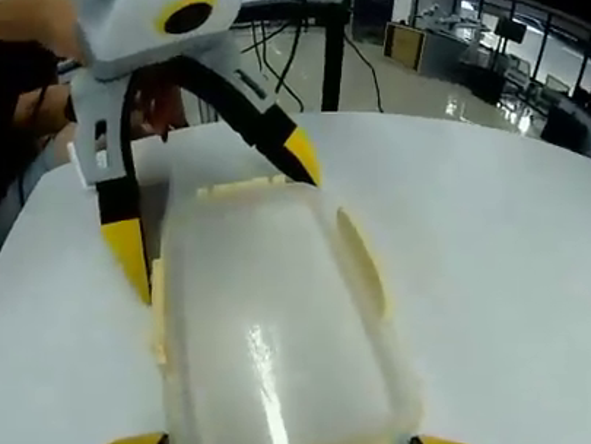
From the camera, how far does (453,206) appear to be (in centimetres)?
23.4

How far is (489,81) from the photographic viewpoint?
3.400 m

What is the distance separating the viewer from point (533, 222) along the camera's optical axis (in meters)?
0.234

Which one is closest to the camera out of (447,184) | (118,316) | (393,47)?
(118,316)

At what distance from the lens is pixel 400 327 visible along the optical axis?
150mm

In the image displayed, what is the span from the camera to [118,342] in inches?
5.36

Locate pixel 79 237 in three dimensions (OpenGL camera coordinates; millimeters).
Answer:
(-166, -3, -197)

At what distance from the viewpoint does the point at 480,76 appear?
3.510 m

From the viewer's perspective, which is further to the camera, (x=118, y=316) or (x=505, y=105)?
(x=505, y=105)

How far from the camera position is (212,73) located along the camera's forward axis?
0.555 feet

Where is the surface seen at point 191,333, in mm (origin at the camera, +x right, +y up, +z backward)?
(-53, -55, -141)

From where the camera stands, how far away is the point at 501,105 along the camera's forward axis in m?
3.416

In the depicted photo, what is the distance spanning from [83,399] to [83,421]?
0.48 inches

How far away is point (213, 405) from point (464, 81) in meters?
5.006

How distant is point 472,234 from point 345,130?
6.89 inches

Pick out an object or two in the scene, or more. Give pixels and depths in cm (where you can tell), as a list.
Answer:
- container (272, 357): 13.5 cm
- side latch (361, 260)

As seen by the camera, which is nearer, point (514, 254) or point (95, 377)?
point (95, 377)

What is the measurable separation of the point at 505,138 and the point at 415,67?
166.32 inches
